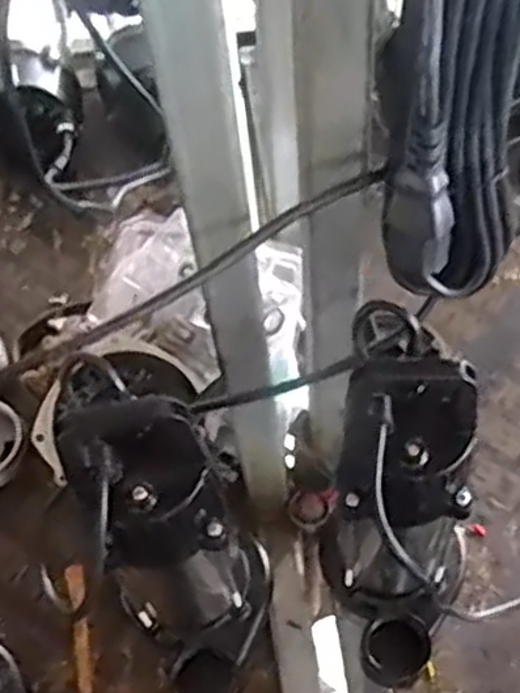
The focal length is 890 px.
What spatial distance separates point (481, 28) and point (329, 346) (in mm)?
277

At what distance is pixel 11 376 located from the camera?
90.0cm

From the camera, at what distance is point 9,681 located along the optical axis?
2.244 feet

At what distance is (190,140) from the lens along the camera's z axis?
456mm

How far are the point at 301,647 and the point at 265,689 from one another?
0.047 meters

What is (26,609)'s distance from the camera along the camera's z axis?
78.4 centimetres

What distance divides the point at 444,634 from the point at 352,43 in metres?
0.503

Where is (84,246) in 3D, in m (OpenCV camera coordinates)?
(-0.188, -0.104, 1.015)

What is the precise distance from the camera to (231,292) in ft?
1.850

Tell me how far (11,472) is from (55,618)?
5.86 inches

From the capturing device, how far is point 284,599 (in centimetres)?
76.6

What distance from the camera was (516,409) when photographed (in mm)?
865

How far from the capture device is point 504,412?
2.838ft

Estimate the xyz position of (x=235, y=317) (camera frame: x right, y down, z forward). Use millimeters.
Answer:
(-15, -17, 578)

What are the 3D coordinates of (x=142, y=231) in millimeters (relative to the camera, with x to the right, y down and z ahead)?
(-103, -100, 830)

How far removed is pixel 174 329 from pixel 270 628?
0.273 metres

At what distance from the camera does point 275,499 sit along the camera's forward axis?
810 millimetres
